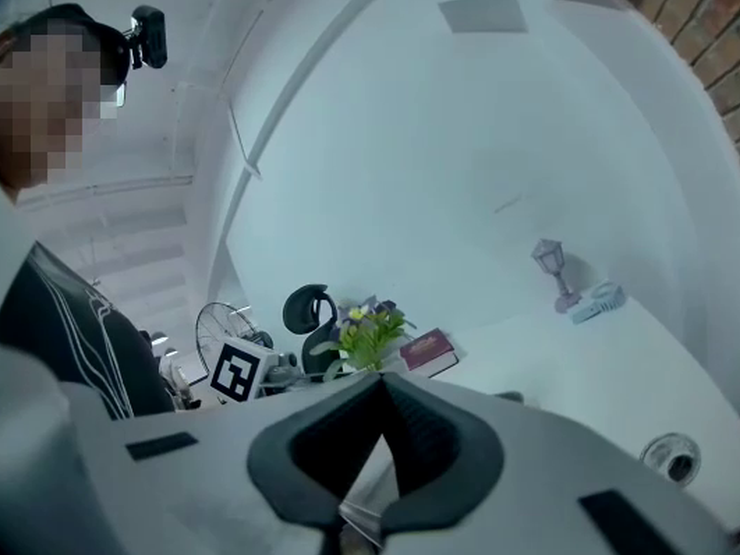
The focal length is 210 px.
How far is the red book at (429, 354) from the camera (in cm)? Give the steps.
Actual span: about 12.9 cm
Endpoints: (408, 366), (450, 343)
Span in pixels = sqrt((450 - 408)^2 + (366 - 343)^2) = 48 px
Distance from the camera = focal length * actual span / span in pixels = 210 * 12.9 / 48 = 56.4 cm
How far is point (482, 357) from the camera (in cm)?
46.1
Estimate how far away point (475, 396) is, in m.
0.08
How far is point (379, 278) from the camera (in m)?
0.81
